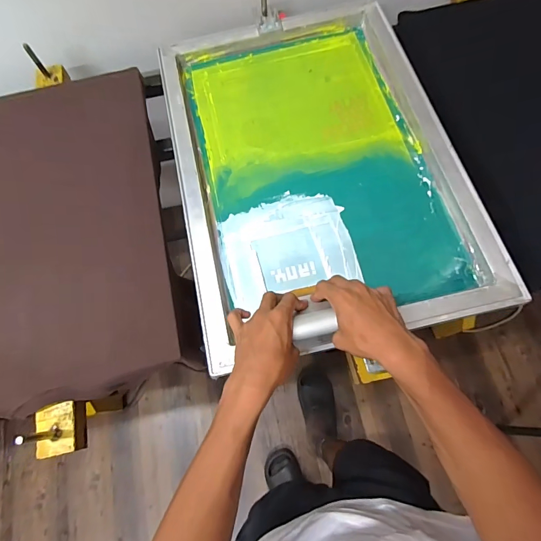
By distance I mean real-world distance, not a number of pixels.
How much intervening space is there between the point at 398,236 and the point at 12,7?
91.6 cm

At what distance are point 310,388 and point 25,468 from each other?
1.063 metres

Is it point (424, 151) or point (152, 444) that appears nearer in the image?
point (424, 151)

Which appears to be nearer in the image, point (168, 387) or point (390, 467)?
point (390, 467)

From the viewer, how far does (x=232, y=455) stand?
1.139 feet

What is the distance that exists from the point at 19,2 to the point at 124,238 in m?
0.587

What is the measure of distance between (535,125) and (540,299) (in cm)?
81.5

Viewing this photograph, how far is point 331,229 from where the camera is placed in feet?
1.933

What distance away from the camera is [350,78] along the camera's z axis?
2.278 ft

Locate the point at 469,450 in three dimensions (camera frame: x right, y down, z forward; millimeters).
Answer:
(178, 161, 329)

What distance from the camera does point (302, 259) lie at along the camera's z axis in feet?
1.889

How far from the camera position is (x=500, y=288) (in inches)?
20.68

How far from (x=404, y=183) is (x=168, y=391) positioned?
113.6cm

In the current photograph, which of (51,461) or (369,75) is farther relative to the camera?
(51,461)

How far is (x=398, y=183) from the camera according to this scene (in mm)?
620

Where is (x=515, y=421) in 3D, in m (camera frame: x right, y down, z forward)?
(0.867, 0.536, 1.303)

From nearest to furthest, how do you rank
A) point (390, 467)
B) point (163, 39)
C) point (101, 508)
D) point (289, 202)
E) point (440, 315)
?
point (440, 315) < point (289, 202) < point (390, 467) < point (163, 39) < point (101, 508)

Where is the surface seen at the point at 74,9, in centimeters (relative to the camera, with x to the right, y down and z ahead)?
(-45.7, -60.6, 78.8)

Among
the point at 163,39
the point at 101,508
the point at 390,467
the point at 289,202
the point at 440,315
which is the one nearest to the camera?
the point at 440,315

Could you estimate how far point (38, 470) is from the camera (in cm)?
124.4

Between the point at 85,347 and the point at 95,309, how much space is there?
0.062 m

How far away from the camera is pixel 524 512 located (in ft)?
0.986

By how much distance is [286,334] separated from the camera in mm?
412
